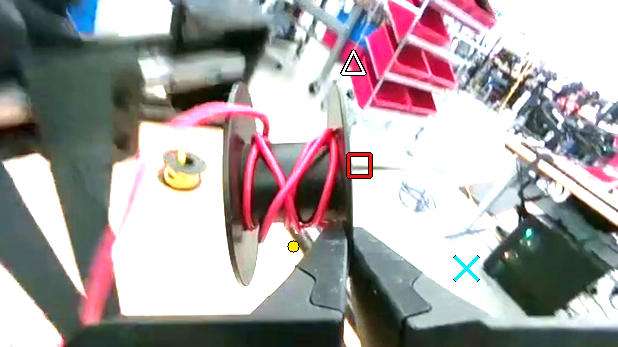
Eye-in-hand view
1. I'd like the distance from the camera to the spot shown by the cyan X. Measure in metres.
I'd say 2.20 m.
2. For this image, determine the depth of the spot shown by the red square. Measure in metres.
It's roughly 2.73 m from the lens.
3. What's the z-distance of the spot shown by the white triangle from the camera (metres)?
Depth: 3.30 m.
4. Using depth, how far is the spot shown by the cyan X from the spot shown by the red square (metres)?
It comes to 1.04 m.
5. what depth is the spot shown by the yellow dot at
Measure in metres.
Close to 0.54 m.
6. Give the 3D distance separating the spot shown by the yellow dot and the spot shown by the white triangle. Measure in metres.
It's about 3.02 m.
